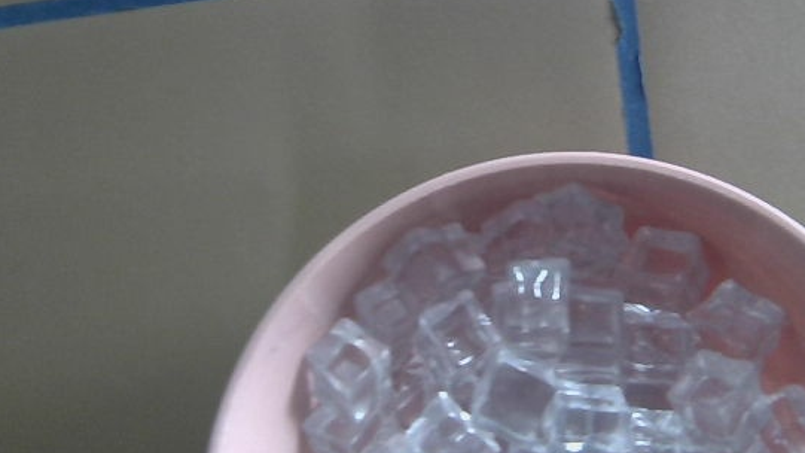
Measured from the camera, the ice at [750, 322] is twenty-three centimetres away.
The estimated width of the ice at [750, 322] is three centimetres.
